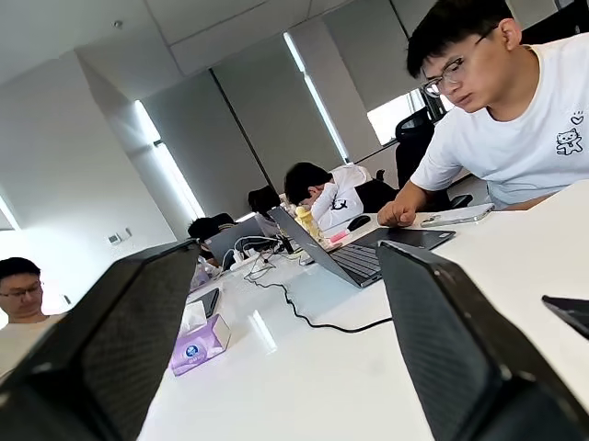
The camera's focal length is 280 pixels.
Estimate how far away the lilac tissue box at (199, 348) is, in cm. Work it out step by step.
Physical span ≈ 7.5 cm
Opposite edges: (189, 332), (207, 360)
Span in pixels = sqrt((207 - 189)^2 + (360 - 332)^2) = 33 px
Depth = focal length * physical span / span in pixels = 280 * 7.5 / 33 = 63.6 cm
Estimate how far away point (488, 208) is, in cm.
66.6
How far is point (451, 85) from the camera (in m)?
0.661
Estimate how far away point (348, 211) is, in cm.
141.5
